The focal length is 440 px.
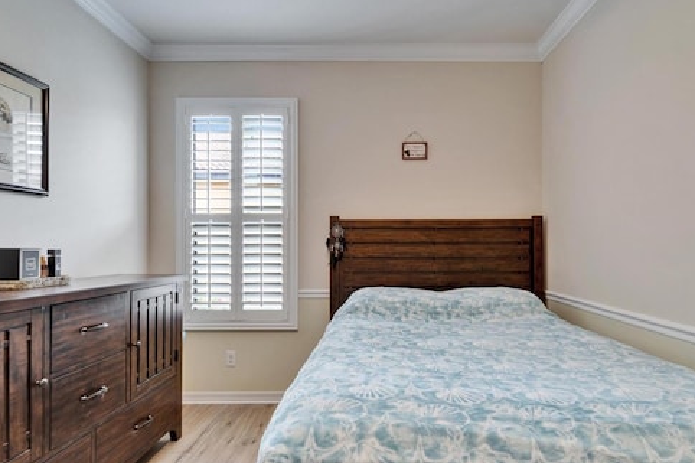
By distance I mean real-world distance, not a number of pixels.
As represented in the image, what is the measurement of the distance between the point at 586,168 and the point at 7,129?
305 centimetres

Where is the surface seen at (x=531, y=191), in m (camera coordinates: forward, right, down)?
(3.29, 1.42, -0.31)

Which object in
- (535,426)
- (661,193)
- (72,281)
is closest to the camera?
(535,426)

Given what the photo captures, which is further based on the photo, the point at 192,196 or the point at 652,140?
the point at 192,196

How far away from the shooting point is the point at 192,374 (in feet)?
11.2

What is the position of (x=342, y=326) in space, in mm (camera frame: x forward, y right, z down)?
(2355, -22, 516)

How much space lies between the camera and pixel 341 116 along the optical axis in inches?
134

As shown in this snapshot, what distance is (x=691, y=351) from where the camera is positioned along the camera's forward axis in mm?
1678

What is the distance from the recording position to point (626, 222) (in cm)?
213

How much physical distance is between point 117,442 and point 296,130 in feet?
7.53

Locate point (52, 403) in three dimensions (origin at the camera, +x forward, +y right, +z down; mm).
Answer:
(1703, -1097, 645)

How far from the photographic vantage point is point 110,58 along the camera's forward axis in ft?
10.0

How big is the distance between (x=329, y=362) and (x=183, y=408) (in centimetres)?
222

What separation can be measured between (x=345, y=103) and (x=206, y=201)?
130cm

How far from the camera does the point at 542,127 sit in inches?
129

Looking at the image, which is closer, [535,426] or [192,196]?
[535,426]

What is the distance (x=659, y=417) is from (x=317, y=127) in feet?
9.48

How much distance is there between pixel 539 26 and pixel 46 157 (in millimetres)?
3137

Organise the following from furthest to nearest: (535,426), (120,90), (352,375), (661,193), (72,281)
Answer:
(120,90) → (72,281) → (661,193) → (352,375) → (535,426)

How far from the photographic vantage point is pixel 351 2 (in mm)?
2752

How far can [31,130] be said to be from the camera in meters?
2.32

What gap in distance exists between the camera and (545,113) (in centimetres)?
323

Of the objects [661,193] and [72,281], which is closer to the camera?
[661,193]
